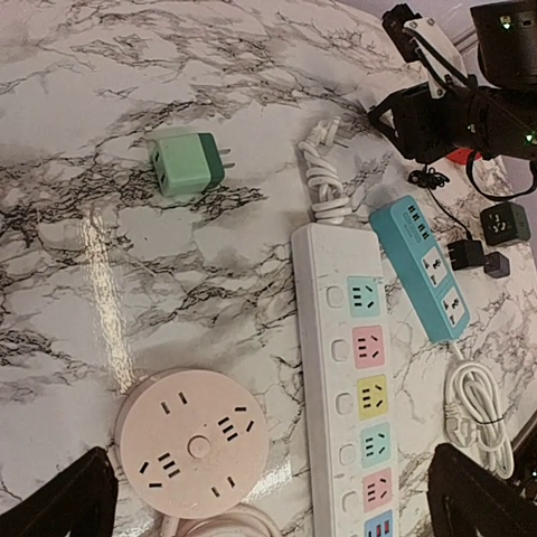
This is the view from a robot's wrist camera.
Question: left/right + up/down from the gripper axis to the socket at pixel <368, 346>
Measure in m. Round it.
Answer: Shift 0.08m right and 0.09m down.

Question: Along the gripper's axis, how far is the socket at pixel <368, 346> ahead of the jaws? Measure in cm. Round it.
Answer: 19cm or so.

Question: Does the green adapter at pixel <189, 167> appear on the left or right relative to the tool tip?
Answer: Easy: left.

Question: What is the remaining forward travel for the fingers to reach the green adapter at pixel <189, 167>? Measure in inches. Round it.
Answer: 8in.

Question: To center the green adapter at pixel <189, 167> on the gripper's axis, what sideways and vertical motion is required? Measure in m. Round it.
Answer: Move the gripper 0.06m left and 0.05m up.

